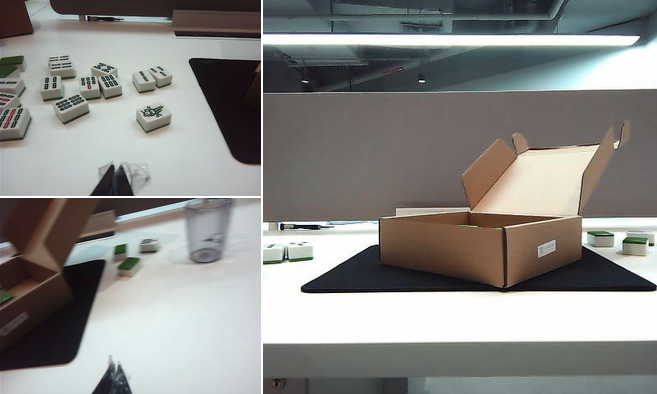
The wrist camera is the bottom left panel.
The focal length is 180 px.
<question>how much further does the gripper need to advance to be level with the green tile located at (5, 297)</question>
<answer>20.4 centimeters.</answer>
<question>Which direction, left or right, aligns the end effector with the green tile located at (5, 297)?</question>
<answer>Left.</answer>
